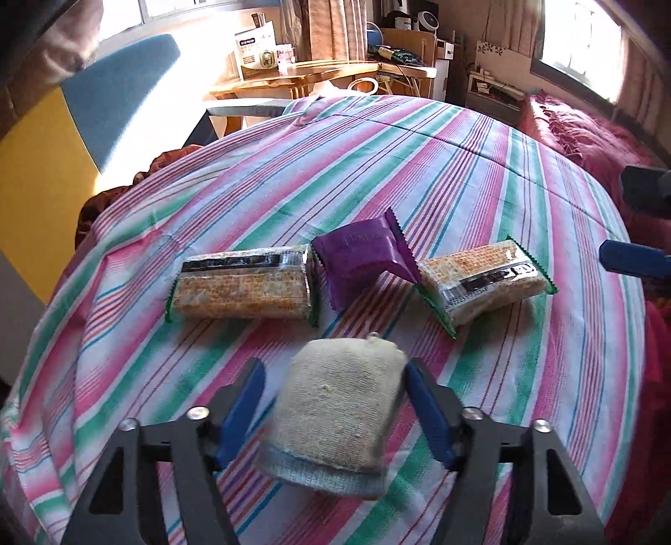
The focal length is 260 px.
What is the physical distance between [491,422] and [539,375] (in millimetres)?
103

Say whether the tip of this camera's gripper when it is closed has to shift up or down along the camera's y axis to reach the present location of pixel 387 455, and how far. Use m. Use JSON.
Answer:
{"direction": "down", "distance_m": 0.049}

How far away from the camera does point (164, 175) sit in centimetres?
24.1

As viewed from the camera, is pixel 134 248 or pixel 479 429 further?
pixel 134 248

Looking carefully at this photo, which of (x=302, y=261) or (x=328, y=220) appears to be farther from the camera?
(x=328, y=220)

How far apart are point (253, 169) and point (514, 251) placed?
10.93 inches

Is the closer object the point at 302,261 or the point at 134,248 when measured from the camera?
the point at 302,261

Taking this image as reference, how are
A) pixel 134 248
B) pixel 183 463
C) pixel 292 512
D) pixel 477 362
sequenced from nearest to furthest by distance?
pixel 183 463 < pixel 292 512 < pixel 477 362 < pixel 134 248

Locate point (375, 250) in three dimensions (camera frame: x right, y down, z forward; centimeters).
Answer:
(2.5, -2.5, 14.7)

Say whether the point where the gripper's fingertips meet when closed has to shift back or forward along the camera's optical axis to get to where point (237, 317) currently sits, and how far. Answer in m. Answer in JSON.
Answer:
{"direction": "forward", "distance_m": 0.024}

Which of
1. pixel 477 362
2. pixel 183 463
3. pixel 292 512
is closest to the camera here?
pixel 183 463

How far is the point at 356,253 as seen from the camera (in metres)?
0.149

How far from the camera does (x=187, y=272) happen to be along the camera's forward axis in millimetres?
161

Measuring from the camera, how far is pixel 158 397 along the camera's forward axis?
13.1 centimetres

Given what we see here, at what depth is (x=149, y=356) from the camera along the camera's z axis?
147 millimetres

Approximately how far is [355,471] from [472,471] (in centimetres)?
4.2

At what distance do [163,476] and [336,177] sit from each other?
0.292 m

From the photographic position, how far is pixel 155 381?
0.449 feet

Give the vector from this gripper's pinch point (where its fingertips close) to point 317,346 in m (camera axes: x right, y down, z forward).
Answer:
(-0.007, -0.012, -0.020)

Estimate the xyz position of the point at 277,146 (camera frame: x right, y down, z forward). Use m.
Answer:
(-0.075, -0.197, 0.300)

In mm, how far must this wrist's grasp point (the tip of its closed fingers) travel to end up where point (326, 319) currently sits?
35

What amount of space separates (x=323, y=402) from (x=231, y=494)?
0.283 ft

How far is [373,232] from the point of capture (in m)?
0.153

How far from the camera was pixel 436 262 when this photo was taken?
0.156 m

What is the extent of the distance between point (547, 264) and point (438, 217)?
0.370ft

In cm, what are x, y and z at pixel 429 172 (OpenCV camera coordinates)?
(10.4, -13.2, 24.5)

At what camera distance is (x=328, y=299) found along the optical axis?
0.548ft
